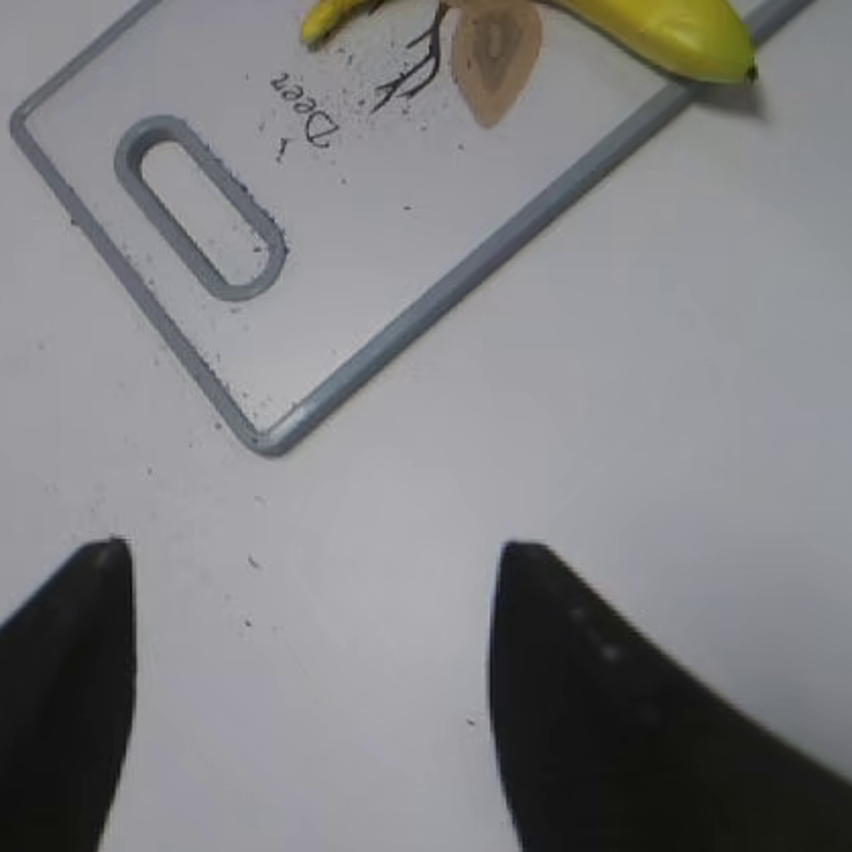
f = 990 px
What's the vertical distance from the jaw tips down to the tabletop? 25.2 cm.
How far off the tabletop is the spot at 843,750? 0.0 cm.
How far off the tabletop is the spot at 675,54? 3.0 cm.
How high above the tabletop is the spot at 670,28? 3.6 cm.
